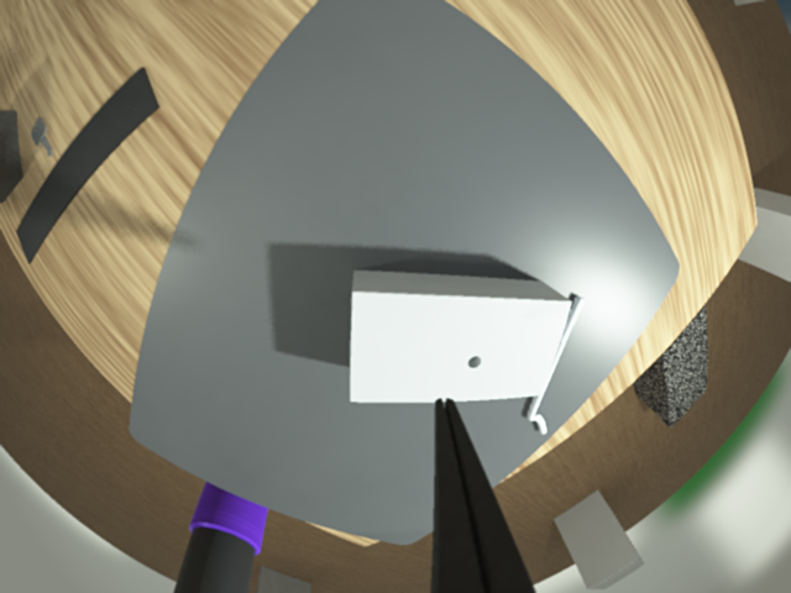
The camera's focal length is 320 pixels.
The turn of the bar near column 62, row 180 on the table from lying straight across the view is 25 degrees.
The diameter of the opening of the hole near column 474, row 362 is 0.8 cm.
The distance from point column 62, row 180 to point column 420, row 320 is 26.8 cm.
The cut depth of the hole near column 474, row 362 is 0.7 cm.
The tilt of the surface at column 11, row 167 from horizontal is 90 degrees.
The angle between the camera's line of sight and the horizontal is 68 degrees.
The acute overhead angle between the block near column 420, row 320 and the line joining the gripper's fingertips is 5 degrees.
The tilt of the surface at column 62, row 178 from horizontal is 0 degrees.
